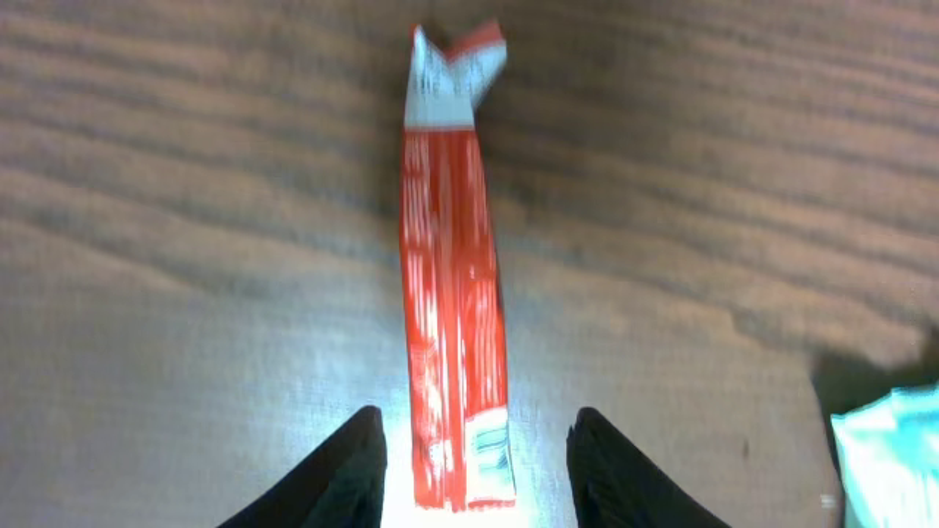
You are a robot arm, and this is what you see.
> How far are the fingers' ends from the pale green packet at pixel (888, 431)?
The fingertips are 14.6 centimetres from the pale green packet at pixel (888, 431).
